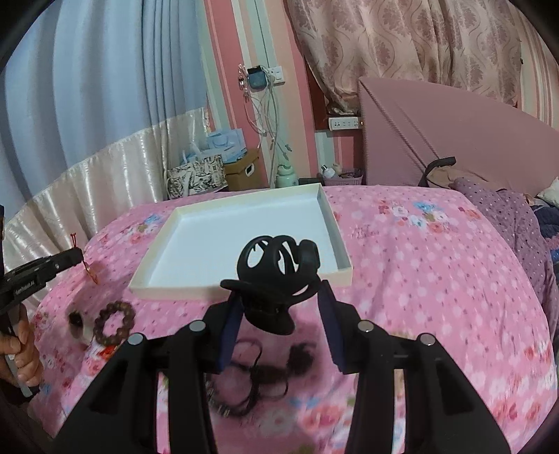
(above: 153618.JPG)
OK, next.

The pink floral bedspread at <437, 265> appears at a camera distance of 9.4 inches.
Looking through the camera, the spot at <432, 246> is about 10.5 inches away.
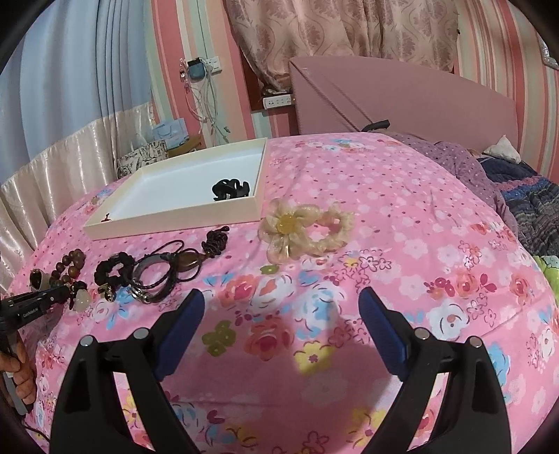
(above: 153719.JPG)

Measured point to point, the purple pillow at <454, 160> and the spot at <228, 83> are 43.5 inches apart.
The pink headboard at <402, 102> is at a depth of 33.6 inches.
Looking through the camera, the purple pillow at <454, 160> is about 24.1 inches away.
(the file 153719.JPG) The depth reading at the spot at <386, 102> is 34.1 inches.
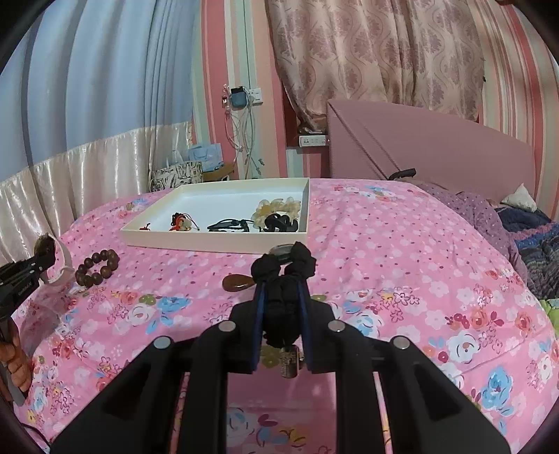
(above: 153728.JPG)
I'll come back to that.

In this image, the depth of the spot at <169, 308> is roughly 7.8 inches.
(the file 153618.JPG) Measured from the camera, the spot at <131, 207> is 25.7 inches away.
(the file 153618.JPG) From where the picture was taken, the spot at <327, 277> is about 9.6 inches away.
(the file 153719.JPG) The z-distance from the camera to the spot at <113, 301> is 6.8 inches.
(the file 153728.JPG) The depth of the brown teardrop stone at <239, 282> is 9.2 inches.
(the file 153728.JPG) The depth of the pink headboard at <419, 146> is 36.4 inches.
